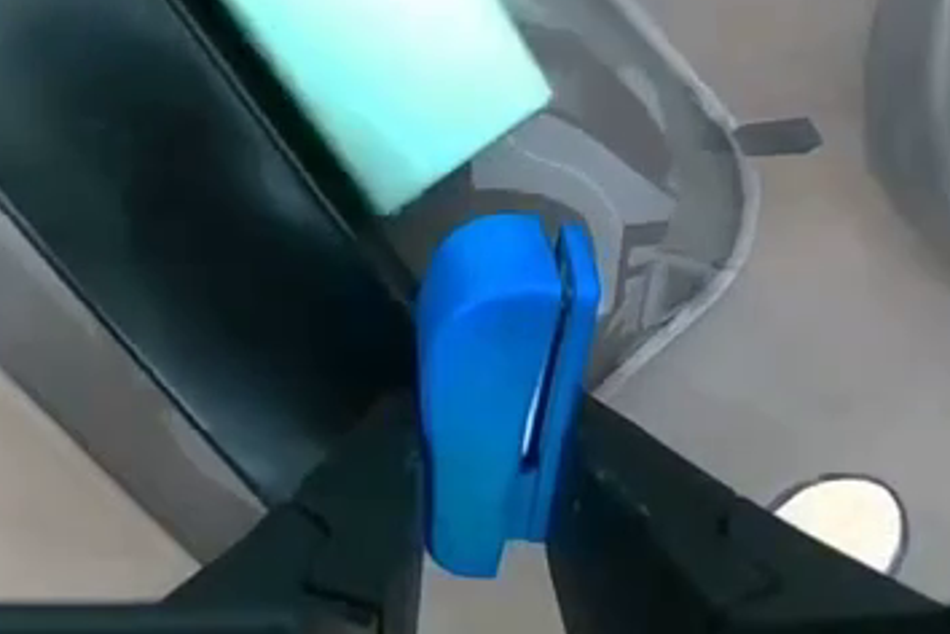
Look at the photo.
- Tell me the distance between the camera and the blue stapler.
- Close to 8.4 centimeters.
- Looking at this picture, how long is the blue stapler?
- It measures roughly 3.6 centimeters.
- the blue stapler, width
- 1.7 centimeters, roughly.
